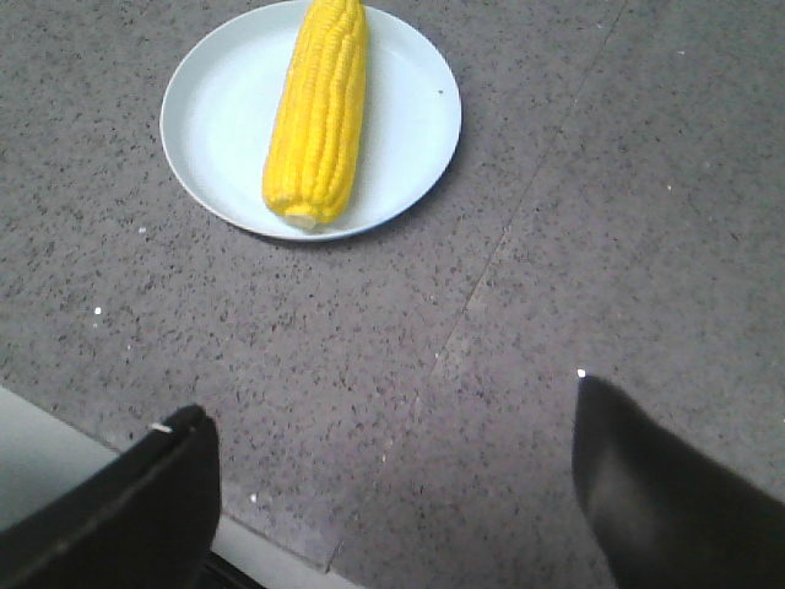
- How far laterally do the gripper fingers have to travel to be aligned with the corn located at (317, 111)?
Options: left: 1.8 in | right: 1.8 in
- left: 1.8 in
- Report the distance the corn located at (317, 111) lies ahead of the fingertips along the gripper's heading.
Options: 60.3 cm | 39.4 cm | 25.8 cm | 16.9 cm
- 25.8 cm
